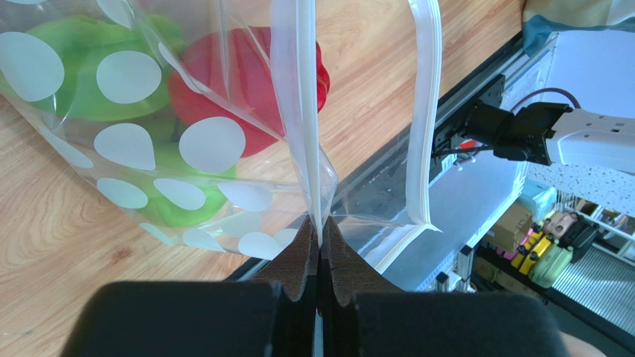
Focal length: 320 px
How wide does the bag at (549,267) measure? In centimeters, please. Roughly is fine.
25 cm.
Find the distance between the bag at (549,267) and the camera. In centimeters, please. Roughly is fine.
342 cm.
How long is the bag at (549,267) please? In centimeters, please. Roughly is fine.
49 cm.
